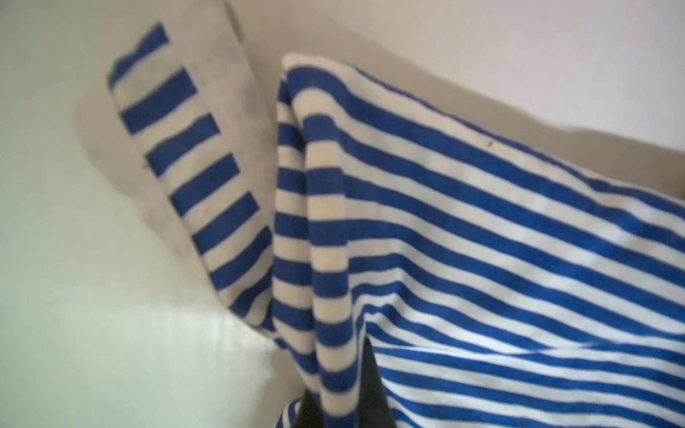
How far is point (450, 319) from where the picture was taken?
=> 0.090 m
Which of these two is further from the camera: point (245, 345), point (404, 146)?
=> point (245, 345)
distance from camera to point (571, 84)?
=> 0.081 m
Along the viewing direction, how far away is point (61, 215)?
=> 0.079 m
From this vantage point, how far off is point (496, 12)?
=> 0.074 m
